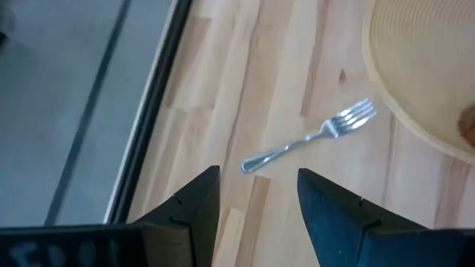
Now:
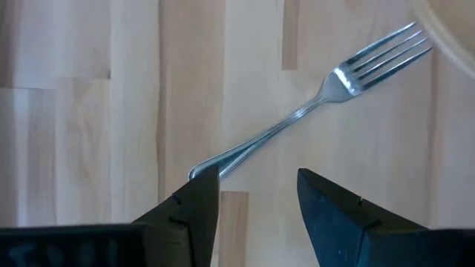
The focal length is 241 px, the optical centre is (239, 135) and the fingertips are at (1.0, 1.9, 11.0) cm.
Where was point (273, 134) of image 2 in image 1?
[290, 149]
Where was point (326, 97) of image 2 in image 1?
[322, 133]
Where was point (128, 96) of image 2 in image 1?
[219, 119]
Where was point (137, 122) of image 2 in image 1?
[221, 131]
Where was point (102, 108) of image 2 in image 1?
[206, 123]
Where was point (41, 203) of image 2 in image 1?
[165, 169]
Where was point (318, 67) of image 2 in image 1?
[319, 117]
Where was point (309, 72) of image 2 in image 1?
[314, 119]
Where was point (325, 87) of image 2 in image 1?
[322, 129]
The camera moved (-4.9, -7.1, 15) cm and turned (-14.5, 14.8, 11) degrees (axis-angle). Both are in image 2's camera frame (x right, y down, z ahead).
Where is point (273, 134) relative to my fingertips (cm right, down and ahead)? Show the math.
Same point in image 1: (290, 149)
Lens distortion: small
With the camera's turn undone = (290, 149) rotated by (14.5, -14.8, -11) degrees = (223, 84)
Disparity in x = 223 - 273 = -50 px
Pixels from centre = 223 - 239 = -16 px
Depth = (focal length * move right - pixels from centre * move ahead) / disparity = (241 * (-4.9) - (-16) * 15) / (-50) = (-1180.9 - (-240)) / (-50) = -940.9 / (-50) = 18.8 cm
Right of the camera = (x - centre x) * depth / focal length = (273 - 239) * 18.8 / 241 = 2.7 cm
Down from the camera = (y - centre y) * depth / focal length = (134 - 135) * 18.8 / 241 = -0.1 cm
Offset = (right, down, depth) - fingertips = (2.7, -0.1, 18.8) - (1.0, 1.9, 11.0) = (1.7, -2.0, 7.8) cm
Would closing now pinch that exact spot? no
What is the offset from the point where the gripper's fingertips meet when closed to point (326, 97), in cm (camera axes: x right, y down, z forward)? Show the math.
Same point in image 1: (322, 133)
Lens distortion: small
With the camera's turn undone = (322, 133) rotated by (14.5, -14.8, -11) degrees = (251, 62)
Disparity in x = 251 - 326 = -75 px
Pixels from centre = 251 - 239 = 12 px
Depth = (focal length * move right - pixels from centre * move ahead) / disparity = (241 * (-4.9) - 12 * 15) / (-75) = (-1180.9 - 180) / (-75) = -1360.9 / (-75) = 18.1 cm
Right of the camera = (x - centre x) * depth / focal length = (326 - 239) * 18.1 / 241 = 6.5 cm
Down from the camera = (y - centre y) * depth / focal length = (97 - 135) * 18.1 / 241 = -2.9 cm
Offset = (right, down, depth) - fingertips = (6.5, -2.9, 18.1) - (1.0, 1.9, 11.0) = (5.5, -4.8, 7.1) cm
Would closing now pinch that exact spot? no
